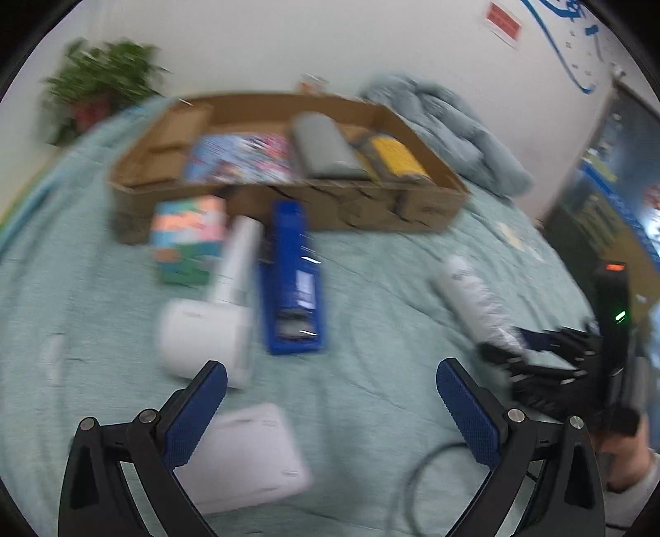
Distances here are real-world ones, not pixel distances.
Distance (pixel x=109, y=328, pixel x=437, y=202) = 17 inches
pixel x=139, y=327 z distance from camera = 8 inches
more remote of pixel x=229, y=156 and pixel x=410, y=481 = Pixel x=229, y=156
